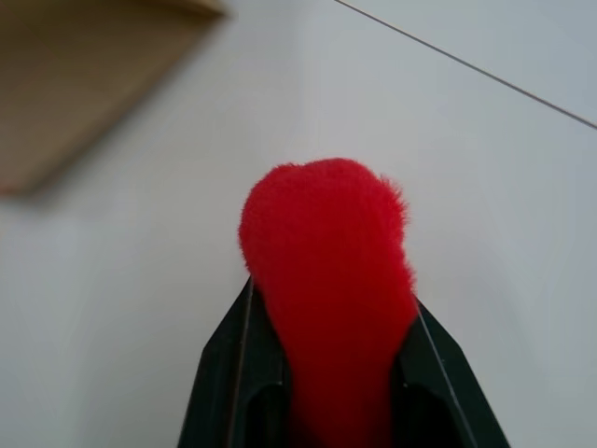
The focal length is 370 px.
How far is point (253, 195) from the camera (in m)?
0.088
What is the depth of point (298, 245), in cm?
6.6
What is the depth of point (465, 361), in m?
0.060
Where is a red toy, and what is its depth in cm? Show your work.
Location: (322, 229)
Edges: (269, 313), (413, 297)
Size in the image = √((413 − 269)² + (313 − 297)²) = 145 px
Actual size ≈ 2.7 cm
Distance from the camera = focal length × actual size / size in the image = 370 × 2.7 / 145 = 6.9 cm
